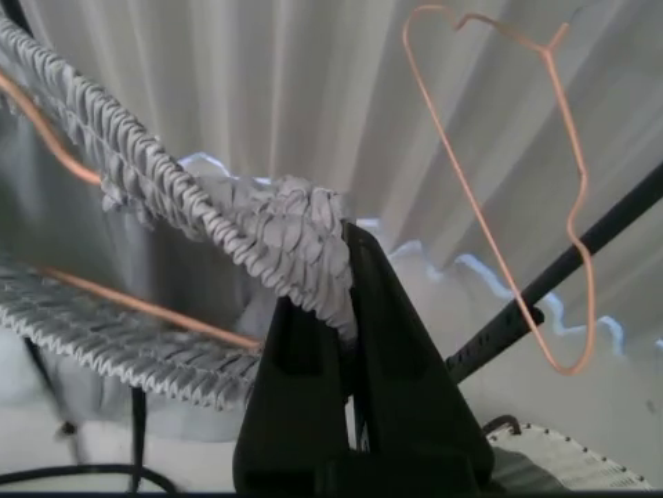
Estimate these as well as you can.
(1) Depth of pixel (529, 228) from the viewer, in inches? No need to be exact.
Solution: Maybe 48 inches.
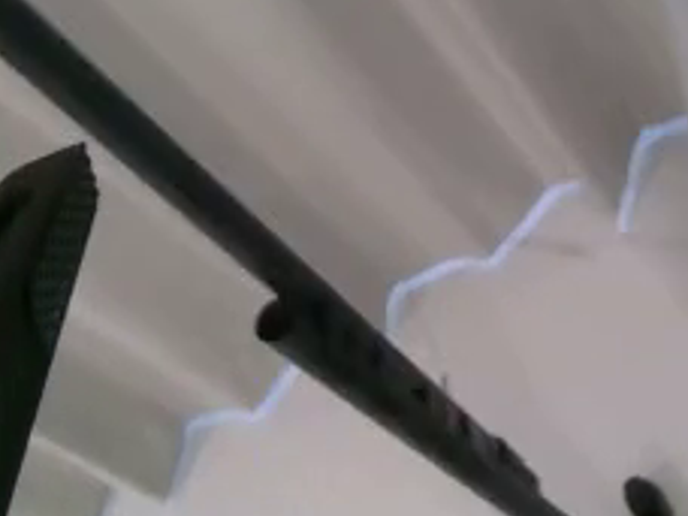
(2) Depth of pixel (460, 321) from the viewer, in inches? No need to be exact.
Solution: Maybe 53 inches.
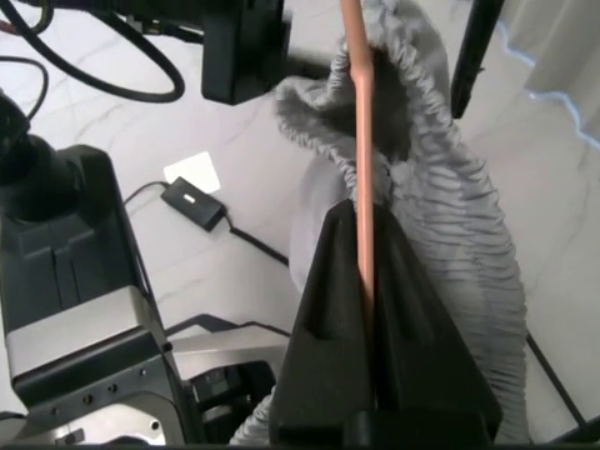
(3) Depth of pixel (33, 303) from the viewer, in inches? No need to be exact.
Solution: Maybe 19 inches.
